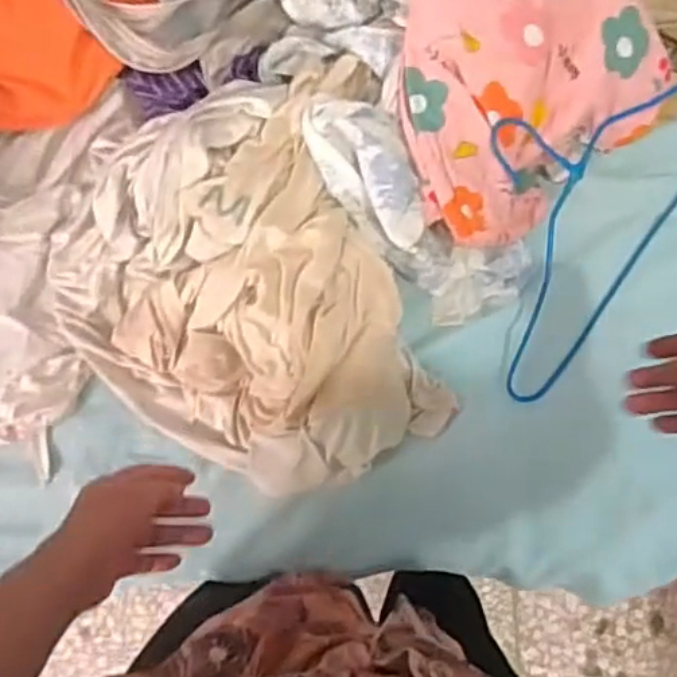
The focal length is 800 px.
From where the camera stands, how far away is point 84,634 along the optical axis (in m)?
1.372

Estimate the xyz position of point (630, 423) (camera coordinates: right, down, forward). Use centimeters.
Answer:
(28.0, 8.1, 73.0)

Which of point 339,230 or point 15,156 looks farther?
point 15,156

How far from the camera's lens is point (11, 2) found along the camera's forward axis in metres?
0.773

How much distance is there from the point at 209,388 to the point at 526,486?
31.3cm

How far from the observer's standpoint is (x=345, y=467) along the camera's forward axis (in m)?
0.736

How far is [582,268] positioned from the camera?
75.5 centimetres

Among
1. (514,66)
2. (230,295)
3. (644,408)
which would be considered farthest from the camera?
(230,295)

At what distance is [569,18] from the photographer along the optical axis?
0.647 metres

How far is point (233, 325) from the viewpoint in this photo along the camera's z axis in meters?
0.747

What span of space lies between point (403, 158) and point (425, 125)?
35 mm

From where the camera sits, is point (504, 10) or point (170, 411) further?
point (170, 411)

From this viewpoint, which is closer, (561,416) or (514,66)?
(514,66)

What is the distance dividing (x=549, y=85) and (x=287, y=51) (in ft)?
0.768

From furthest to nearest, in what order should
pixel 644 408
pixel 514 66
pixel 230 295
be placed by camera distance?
pixel 230 295
pixel 514 66
pixel 644 408

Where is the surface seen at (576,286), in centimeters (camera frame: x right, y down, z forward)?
(23.5, -5.2, 75.6)

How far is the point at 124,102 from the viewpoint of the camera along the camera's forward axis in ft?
2.561

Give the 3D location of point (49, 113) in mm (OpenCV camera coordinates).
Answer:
(-258, -208, 791)

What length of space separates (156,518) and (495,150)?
40.2 centimetres

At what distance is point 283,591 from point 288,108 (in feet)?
1.287

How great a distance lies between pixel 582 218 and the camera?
756 millimetres

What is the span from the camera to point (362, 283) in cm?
69.6

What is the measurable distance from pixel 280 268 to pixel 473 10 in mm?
269
